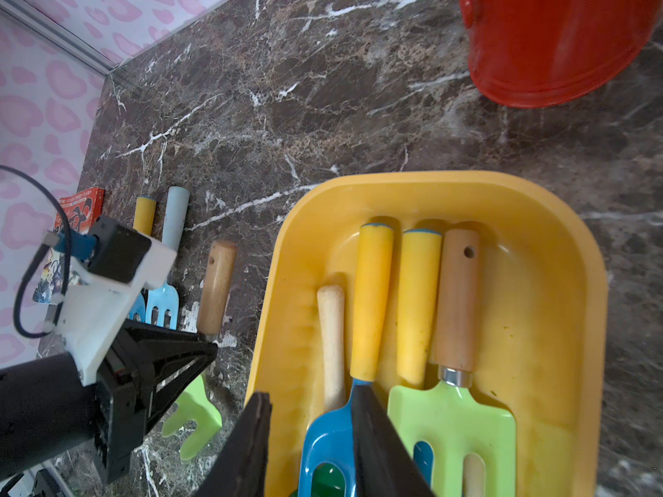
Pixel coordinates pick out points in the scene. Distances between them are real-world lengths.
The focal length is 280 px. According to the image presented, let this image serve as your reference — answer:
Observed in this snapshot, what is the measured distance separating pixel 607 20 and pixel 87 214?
662 mm

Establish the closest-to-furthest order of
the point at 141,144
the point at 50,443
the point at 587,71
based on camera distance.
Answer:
the point at 50,443, the point at 587,71, the point at 141,144

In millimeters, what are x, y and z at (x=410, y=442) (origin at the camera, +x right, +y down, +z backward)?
(46, 109, -173)

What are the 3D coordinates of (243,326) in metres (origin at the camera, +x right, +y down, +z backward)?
(-0.092, 0.075, -0.279)

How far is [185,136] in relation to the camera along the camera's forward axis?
15.33 inches

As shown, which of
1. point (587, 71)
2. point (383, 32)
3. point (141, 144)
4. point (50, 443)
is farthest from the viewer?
point (141, 144)

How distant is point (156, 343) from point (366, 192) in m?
0.184

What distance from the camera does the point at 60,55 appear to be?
0.545 metres

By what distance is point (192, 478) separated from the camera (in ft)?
0.897

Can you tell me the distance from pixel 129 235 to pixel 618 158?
0.945 feet

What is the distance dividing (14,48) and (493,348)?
2.924ft

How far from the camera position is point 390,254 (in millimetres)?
204

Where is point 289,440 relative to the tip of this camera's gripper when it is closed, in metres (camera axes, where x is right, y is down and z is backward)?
(-0.028, 0.087, -0.117)

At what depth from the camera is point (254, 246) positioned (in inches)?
11.44

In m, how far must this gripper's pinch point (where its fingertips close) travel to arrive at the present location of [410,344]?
0.108

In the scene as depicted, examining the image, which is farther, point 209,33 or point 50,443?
point 209,33

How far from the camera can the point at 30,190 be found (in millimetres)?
513

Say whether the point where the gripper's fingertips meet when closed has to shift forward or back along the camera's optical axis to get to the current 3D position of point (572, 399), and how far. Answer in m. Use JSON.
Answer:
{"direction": "forward", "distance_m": 0.029}

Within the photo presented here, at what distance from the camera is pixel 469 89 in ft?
0.725

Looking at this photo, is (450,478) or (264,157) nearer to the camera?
(450,478)

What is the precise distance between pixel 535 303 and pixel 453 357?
5.7 cm

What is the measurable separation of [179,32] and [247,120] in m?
0.288

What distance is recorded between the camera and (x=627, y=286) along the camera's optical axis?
0.166m

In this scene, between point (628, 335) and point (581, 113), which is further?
point (581, 113)

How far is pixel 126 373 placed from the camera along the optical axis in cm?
16.0

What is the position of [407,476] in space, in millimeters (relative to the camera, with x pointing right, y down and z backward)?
(17, 48, -65)

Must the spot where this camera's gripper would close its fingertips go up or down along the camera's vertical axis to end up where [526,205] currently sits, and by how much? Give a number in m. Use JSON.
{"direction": "up", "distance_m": 0.070}
